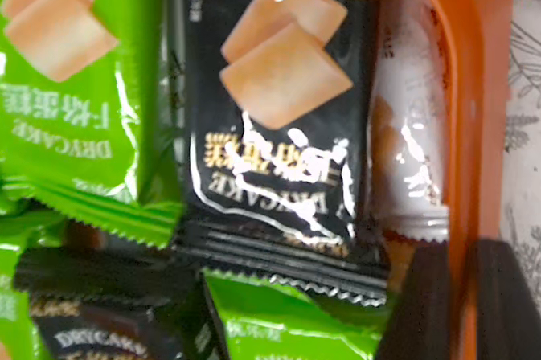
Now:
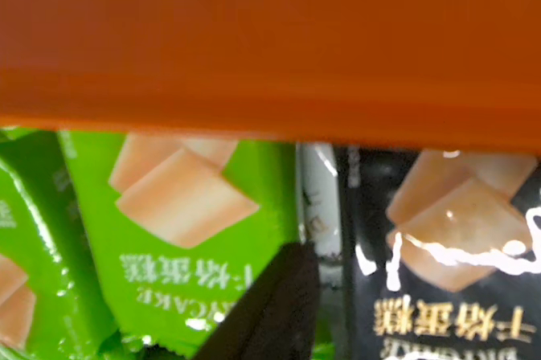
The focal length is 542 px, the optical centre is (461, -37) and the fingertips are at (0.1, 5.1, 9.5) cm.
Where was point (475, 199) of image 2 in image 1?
[295, 42]
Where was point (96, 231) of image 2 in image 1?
out of view
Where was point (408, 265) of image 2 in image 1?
[236, 100]
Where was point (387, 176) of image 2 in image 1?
[225, 16]
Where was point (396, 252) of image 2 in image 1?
[226, 86]
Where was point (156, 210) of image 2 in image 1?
[36, 41]
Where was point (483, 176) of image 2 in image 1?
[302, 22]
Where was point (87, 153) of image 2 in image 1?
out of view
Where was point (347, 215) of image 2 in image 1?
[188, 47]
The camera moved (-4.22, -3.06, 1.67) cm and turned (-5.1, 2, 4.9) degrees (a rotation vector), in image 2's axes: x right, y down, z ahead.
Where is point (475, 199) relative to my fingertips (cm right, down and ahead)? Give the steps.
Match in image 1: (295, 42)
Lens distortion: small
Without the rotation = (295, 42) rotated by (5.1, -2, -4.9) degrees = (281, 9)
Shift in x = 281 − 475 = -194 px
Pixels from centre = 281 − 461 = -180 px
Depth = (focal length × move right − pixels from centre × move ahead) / shift = (542 × (-4.22) − (-180) × 1.67) / (-194) = (-2287.24 − (-300.6)) / (-194) = -1986.64 / (-194) = 10.2 cm
Right of the camera ≈ 0.3 cm
Down from the camera ≈ 4.2 cm
Offset = (right, down, depth) − fingertips = (0.3, 4.2, 10.2) − (0.1, 5.1, 9.5) = (0.2, -0.9, 0.7) cm
If I closed now, would that point be between the fingertips? maybe
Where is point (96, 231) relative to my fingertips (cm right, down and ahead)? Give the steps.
Match in image 1: out of view, so can't triangulate
Depth by eye ≈ 10.9 cm
Right of the camera ≈ -7.4 cm
Down from the camera ≈ 5.0 cm
Offset = (right, down, depth) − fingertips = (-7.4, 5.0, 10.9) − (0.1, 5.1, 9.5) = (-7.5, -0.1, 1.4) cm
If I closed now, would that point be between the fingertips? no
